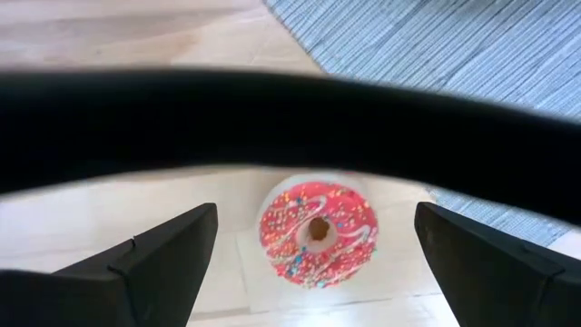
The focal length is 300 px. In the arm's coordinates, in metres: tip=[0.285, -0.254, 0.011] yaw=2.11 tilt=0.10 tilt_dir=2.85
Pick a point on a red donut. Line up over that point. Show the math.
Red donut: pixel (317, 232)
Spot straight below the gripper: (317, 209)
Offset right in the image ~ 0.001 m
Offset up in the image ~ -0.012 m
Image right, in the arm's axes = (cos(yaw), sin(yaw)) = (cos(2.11), sin(2.11)) = (-0.513, 0.858)
Image up, in the arm's axes = (-sin(yaw), cos(yaw)) = (-0.858, -0.513)
Move = offset right * image right + offset up * image up = 0.001 * (-0.513, 0.858) + (-0.012) * (-0.858, -0.513) = (0.010, 0.007) m
Goal = tip + move = (0.285, -0.254) + (0.010, 0.007) = (0.295, -0.247) m
Length of the move = sqrt(0.010**2 + 0.007**2) = 0.012 m
Lined up to begin with (within 0.02 m)? 0.012 < 0.02, so yes
